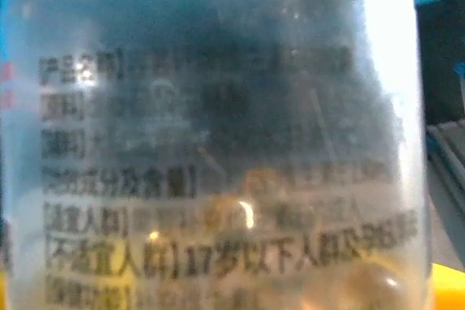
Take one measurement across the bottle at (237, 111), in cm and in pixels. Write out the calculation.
Actual size ≈ 5.8 cm
Edges: (1, 115), (421, 108)
Size in pixels = √((421 − 1)² + (115 − 108)²) = 420 px
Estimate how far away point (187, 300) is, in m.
0.045
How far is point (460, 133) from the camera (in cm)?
61.8
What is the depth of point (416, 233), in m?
0.054
